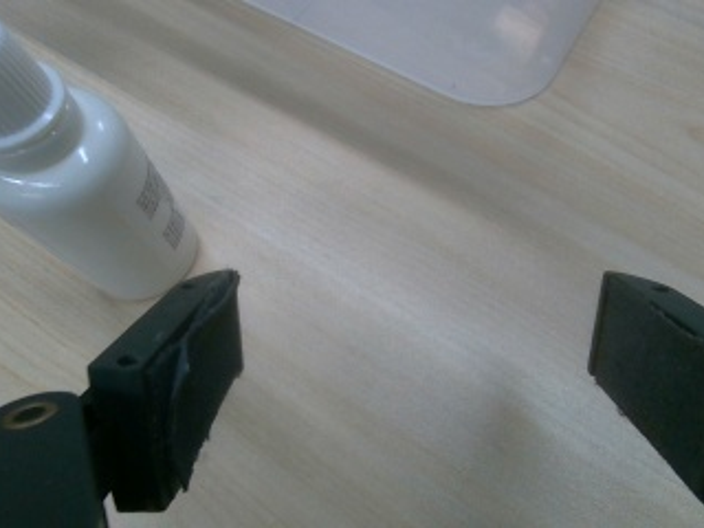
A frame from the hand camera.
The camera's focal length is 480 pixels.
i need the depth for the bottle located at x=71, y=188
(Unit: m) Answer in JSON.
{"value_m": 0.091}
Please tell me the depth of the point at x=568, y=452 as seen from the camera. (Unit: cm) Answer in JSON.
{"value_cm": 11.7}
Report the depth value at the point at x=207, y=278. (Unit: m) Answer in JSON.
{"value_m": 0.092}
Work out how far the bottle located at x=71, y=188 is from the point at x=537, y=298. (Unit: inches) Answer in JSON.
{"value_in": 4.6}
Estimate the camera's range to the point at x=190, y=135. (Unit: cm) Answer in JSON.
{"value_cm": 15.8}
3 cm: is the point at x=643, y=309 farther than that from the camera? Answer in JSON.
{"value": true}
